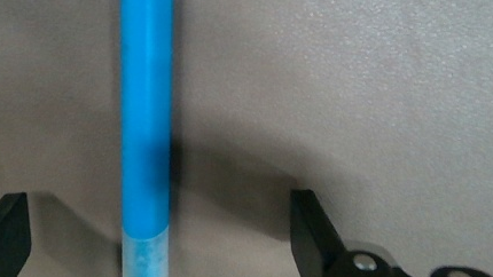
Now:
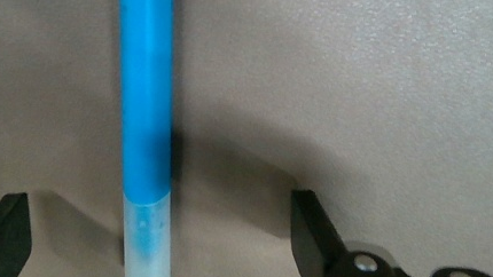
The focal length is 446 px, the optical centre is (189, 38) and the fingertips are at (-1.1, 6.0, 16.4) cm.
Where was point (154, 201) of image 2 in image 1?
[153, 235]
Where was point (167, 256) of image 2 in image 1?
out of view
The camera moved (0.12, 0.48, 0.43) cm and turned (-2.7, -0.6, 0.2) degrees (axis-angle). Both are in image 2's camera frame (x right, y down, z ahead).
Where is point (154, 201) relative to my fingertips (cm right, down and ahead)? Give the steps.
Same point in image 1: (153, 235)
Lens distortion: small
Without the rotation = (153, 235) rotated by (2.7, 0.6, -0.2) degrees = (159, 210)
Parallax in y = 210 - 201 = 9 px, too small to triangulate
Depth ~ 13.6 cm
Right of the camera = (x - centre x) * depth / focal length = (154 - 189) * 13.6 / 446 = -1.1 cm
Down from the camera = (y - centre y) * depth / focal length = (201 - 38) * 13.6 / 446 = 5.0 cm
Offset = (right, down, depth) - fingertips = (-1.1, 5.0, 13.6) - (-1.1, 6.0, 16.4) = (0.0, -1.0, -2.8) cm
Is that point where the fingertips would close? maybe
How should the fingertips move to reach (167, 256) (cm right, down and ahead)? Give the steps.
Same point in image 1: out of view, so can't triangulate
Depth ~ 14.5 cm
Right of the camera = (x - centre x) * depth / focal length = (167 - 189) * 14.5 / 446 = -0.7 cm
Down from the camera = (y - centre y) * depth / focal length = (256 - 38) * 14.5 / 446 = 7.1 cm
Offset = (right, down, depth) - fingertips = (-0.7, 7.1, 14.5) - (-1.1, 6.0, 16.4) = (0.4, 1.1, -1.9) cm
Is that point where the fingertips would close? yes
